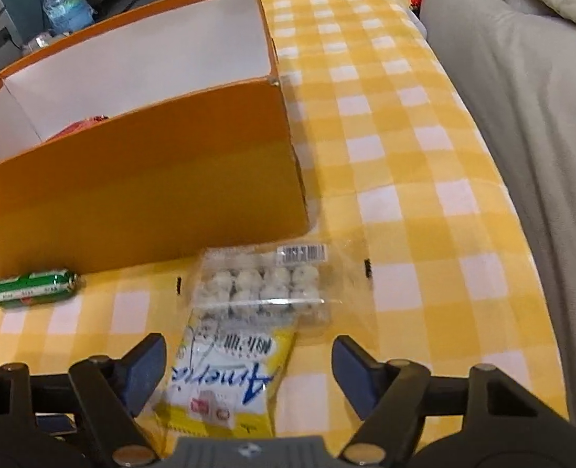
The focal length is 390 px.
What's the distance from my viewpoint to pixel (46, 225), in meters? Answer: The depth is 0.222 meters.
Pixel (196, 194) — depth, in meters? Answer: 0.219 meters, roughly.
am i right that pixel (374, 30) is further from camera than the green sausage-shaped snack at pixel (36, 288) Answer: yes
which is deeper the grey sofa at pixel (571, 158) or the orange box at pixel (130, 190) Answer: The grey sofa is further away.
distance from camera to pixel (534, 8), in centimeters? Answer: Roughly 48.5 centimeters.
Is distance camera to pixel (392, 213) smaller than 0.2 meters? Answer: no
